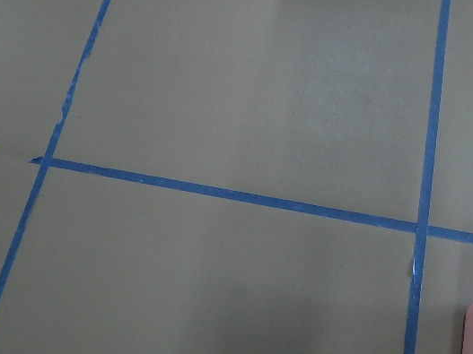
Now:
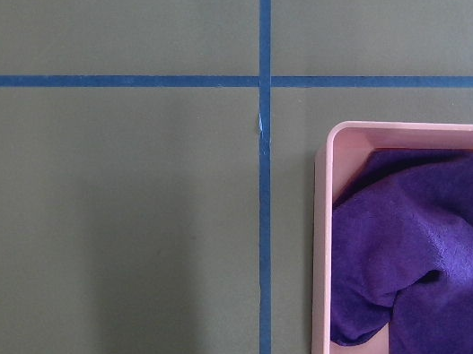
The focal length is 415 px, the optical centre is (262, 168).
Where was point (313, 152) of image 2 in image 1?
[464, 307]
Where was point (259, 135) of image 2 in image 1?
[411, 279]
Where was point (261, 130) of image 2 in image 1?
[414, 274]
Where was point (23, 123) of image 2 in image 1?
[201, 226]
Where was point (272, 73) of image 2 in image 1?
[430, 223]
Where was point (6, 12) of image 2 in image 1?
[209, 134]
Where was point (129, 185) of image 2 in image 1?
[281, 301]
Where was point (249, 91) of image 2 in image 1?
[405, 236]
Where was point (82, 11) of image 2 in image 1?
[269, 142]
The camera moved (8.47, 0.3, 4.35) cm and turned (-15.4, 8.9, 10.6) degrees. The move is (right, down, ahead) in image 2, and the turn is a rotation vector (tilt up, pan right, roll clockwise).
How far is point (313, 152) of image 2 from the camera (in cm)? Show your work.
In image 1: (464, 307)
Lens distortion: small
With the camera's turn undone = (464, 307) rotated by (15.4, -8.9, -10.6) degrees = (393, 157)
Shift in x = 393 − 313 = 80 px
Pixels from centre = 393 − 262 = 131 px
Depth = (focal length × move right − pixels from centre × move ahead) / shift = (415 × 8.47 − 131 × 4.35) / 80 = (3515.05 − 569.85) / 80 = 2945.2 / 80 = 36.8 cm
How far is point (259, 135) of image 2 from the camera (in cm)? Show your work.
In image 1: (411, 279)
Lens distortion: small
With the camera's turn undone = (411, 279) rotated by (15.4, -8.9, -10.6) degrees = (345, 142)
Shift in x = 345 − 259 = 86 px
Pixels from centre = 345 − 262 = 83 px
Depth = (focal length × move right − pixels from centre × move ahead) / shift = (415 × 8.47 − 83 × 4.35) / 86 = (3515.05 − 361.05) / 86 = 3154 / 86 = 36.7 cm
